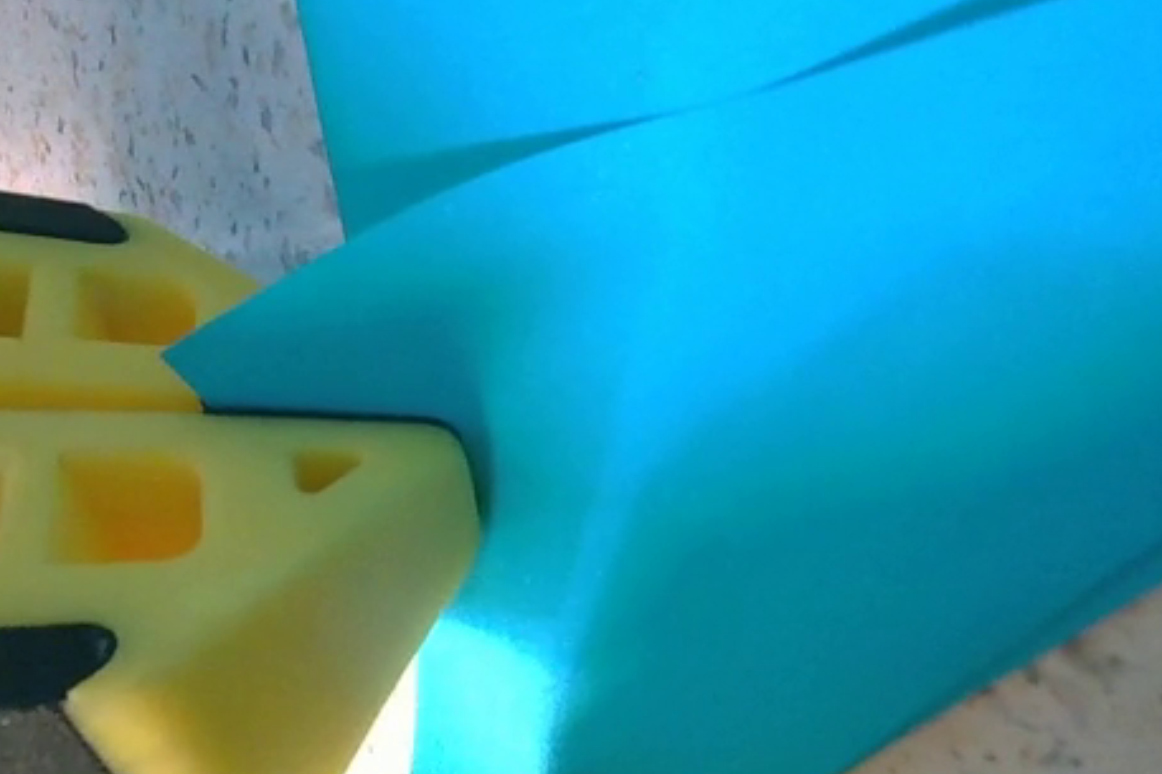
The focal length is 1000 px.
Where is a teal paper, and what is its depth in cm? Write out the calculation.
Position in the image: (843, 379)
Endpoints: (727, 102), (1030, 650)
Span in pixels = √((1030 - 727)² + (650 - 102)²) = 626 px
Real span ≈ 3.6 cm
Distance = focal length · real span / span in pixels = 1000 · 3.6 / 626 = 5.8 cm
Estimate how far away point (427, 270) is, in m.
0.074
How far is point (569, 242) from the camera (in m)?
0.071
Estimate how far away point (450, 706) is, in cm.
10.1
